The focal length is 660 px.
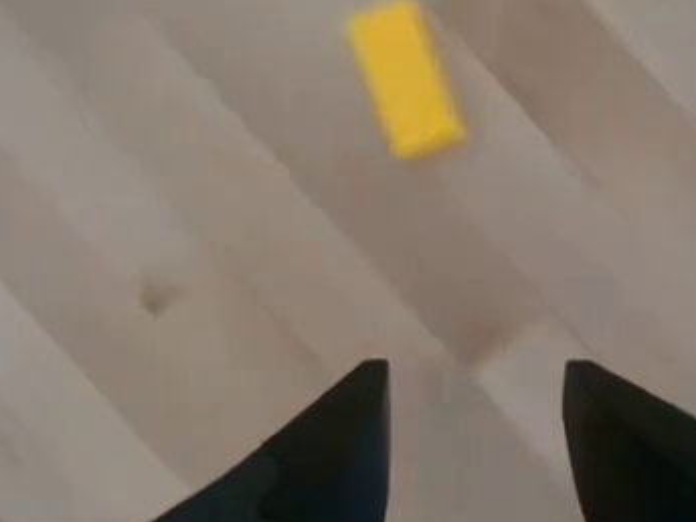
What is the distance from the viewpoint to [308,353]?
303mm

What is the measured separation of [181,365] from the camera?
31.8cm

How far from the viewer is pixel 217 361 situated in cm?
31.3

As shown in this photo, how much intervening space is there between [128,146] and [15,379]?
0.130 metres

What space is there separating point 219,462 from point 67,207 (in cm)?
13.9

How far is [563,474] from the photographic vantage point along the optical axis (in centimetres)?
28.1

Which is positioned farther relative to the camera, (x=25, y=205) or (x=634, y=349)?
(x=25, y=205)

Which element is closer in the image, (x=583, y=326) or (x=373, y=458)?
(x=373, y=458)

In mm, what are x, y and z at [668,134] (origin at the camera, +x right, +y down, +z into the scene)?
(131, -52, 258)

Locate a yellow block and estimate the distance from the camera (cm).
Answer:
(403, 75), 26.8 cm

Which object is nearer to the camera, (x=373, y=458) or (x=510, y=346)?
(x=373, y=458)

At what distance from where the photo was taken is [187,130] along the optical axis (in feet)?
0.999

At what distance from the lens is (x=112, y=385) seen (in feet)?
1.074

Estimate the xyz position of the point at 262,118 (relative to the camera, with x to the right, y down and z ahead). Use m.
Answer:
(-0.037, -0.062, 0.296)

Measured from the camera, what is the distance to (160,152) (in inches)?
12.15

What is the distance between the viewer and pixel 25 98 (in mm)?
321

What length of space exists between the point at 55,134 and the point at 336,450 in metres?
0.291

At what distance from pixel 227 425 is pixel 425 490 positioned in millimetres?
98
